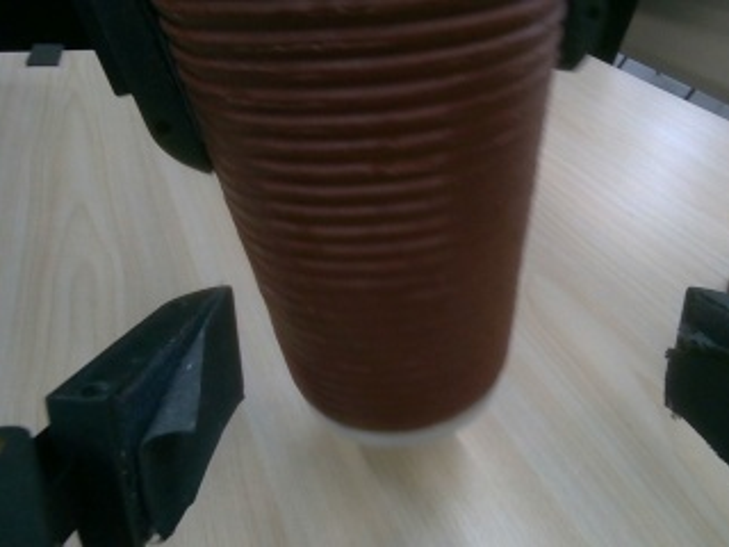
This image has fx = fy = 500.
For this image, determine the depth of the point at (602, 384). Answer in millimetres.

about 192 millimetres

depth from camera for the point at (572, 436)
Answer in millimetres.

about 174 millimetres

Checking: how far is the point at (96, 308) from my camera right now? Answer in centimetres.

about 21.0 centimetres

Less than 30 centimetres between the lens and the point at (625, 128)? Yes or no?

no

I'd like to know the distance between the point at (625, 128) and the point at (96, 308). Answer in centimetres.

about 40.2 centimetres

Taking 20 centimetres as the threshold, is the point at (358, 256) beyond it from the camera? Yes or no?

no

